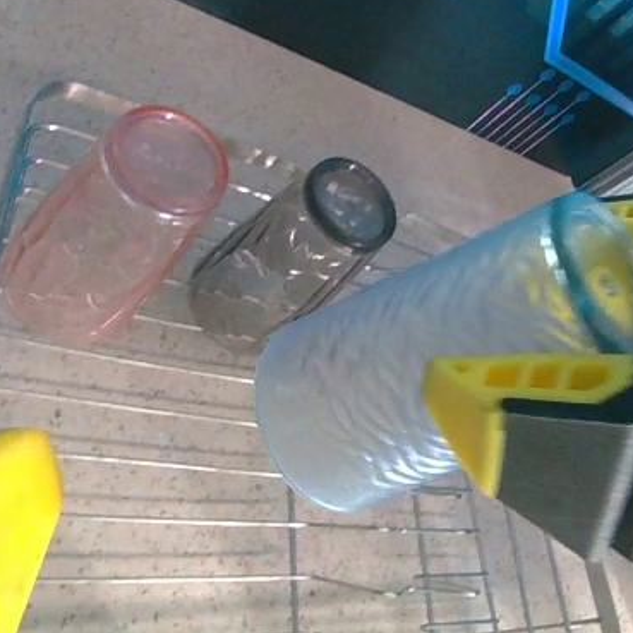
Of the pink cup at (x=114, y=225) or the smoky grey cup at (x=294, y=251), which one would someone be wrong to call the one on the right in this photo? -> The pink cup
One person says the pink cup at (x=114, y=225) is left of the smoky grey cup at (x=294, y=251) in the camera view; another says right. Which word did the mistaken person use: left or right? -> Right
